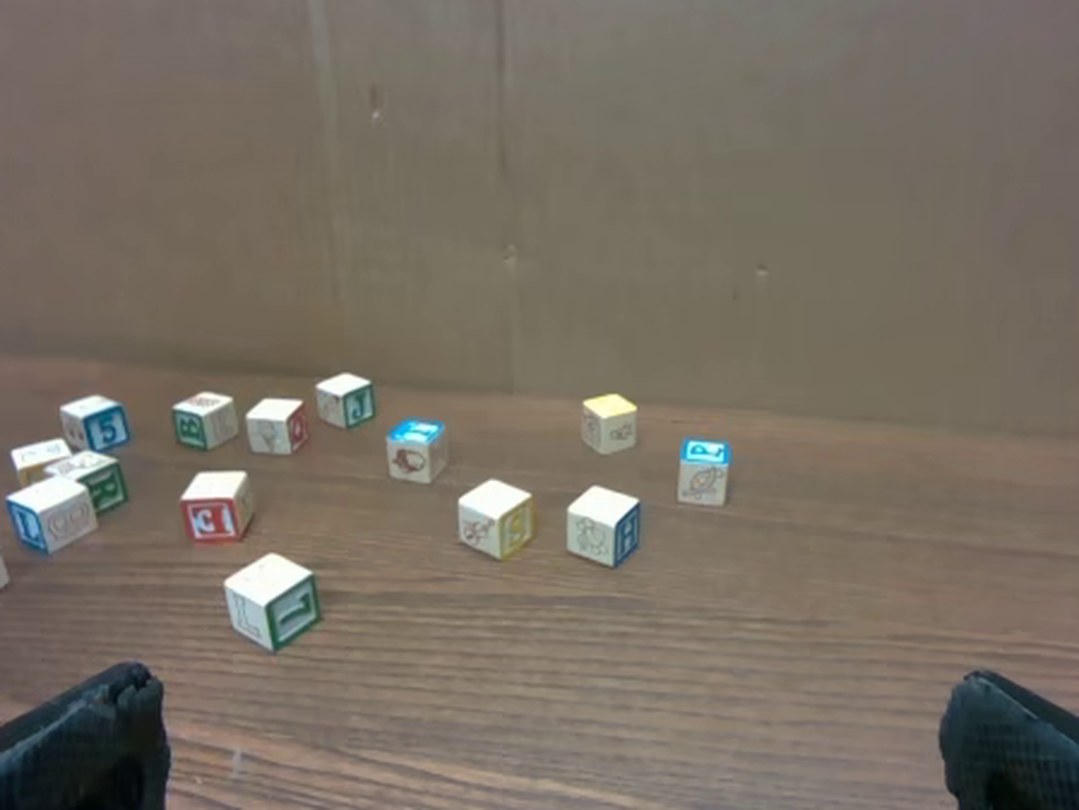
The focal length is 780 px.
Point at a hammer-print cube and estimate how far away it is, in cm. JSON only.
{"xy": [219, 496], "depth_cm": 44.3}
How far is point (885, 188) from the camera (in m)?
0.539
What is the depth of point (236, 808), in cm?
29.3
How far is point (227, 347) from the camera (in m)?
0.702
